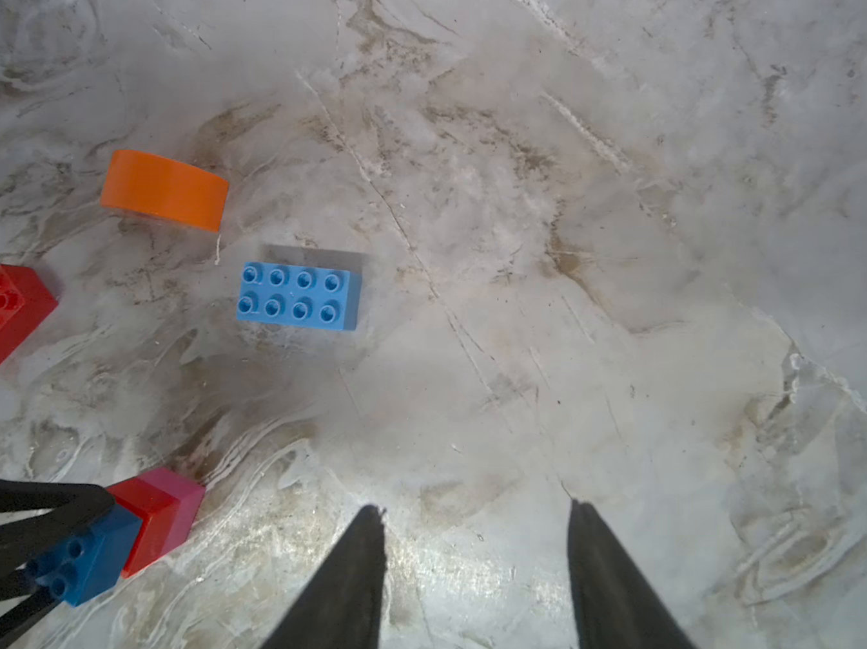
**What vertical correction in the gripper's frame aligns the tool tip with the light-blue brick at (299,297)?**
3.0 centimeters down.

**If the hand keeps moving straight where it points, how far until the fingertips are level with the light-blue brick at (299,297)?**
Roughly 15.2 centimeters.

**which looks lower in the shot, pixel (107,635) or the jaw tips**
Pixel (107,635).

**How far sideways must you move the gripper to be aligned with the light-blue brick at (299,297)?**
10.3 centimeters left.

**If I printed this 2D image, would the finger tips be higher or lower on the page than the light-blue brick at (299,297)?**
Lower.

